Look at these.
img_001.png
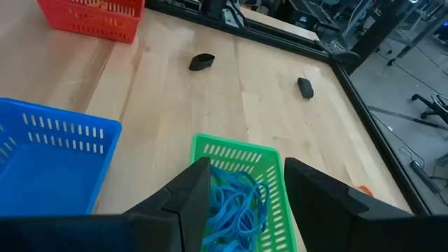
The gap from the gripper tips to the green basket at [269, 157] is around 19 cm.
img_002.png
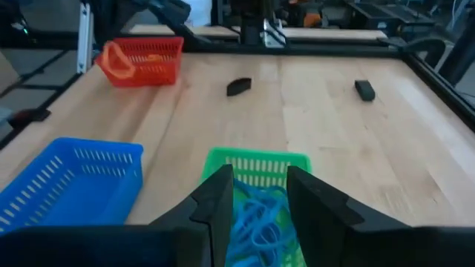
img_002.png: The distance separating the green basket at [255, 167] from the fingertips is 17 cm.
